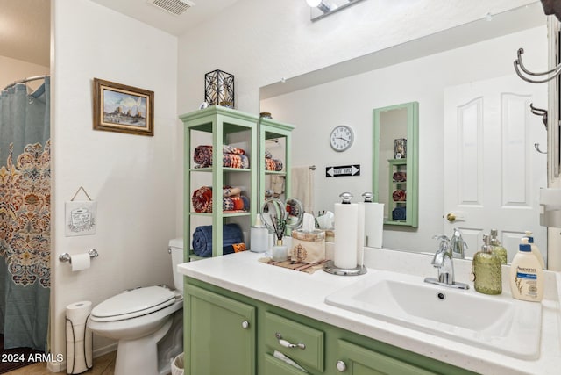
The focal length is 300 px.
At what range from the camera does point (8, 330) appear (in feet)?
7.38

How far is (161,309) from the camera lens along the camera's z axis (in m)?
1.84

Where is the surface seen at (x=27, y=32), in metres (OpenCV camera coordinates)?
(-2.17, -1.33, 2.60)

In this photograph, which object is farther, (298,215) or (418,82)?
(298,215)

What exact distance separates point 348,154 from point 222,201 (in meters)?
0.75

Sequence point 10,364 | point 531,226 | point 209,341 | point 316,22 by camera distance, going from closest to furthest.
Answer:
point 531,226
point 209,341
point 316,22
point 10,364

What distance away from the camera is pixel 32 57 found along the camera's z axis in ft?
10.2

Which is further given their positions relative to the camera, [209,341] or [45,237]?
[45,237]

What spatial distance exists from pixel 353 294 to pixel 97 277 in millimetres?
1939

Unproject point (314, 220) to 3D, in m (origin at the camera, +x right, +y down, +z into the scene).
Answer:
(0.17, 0.17, 1.53)

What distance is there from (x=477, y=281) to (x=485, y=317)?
123 mm

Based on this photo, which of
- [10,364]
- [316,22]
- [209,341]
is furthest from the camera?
[10,364]

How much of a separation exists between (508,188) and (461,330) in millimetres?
624

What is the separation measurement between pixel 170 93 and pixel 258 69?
1.02 m

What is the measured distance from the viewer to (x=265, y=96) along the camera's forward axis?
6.18 feet

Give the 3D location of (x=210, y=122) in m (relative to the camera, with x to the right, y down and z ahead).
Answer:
(-0.41, -0.38, 1.76)

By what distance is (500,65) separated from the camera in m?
1.12

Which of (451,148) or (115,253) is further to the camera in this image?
(115,253)

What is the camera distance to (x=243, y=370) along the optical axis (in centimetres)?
115

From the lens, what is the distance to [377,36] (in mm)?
1406

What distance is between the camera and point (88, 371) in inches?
78.5

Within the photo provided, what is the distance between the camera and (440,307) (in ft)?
3.44

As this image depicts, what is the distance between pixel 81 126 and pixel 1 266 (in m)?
1.47
